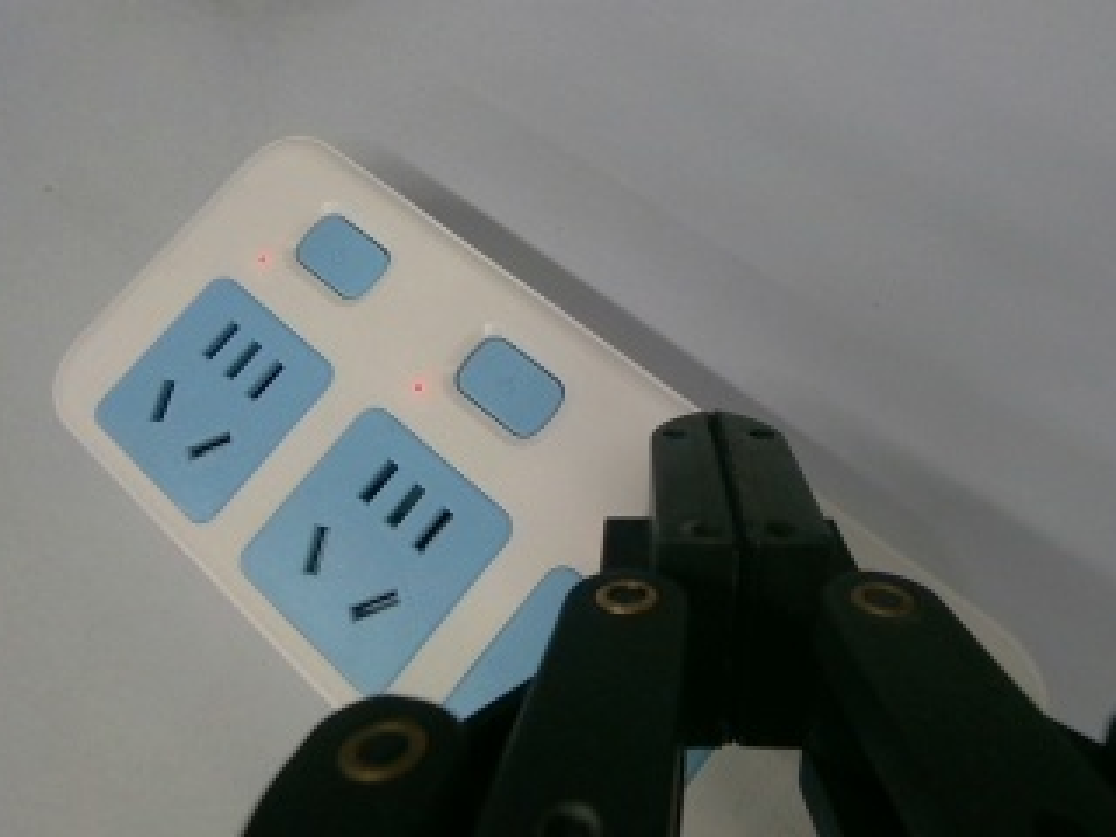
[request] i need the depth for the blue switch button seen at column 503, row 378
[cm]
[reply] Relative to the camera, the blue switch button seen at column 503, row 378 sits at a depth of 12.3 cm.
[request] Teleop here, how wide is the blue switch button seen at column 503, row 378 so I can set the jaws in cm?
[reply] The width of the blue switch button seen at column 503, row 378 is 1.1 cm.
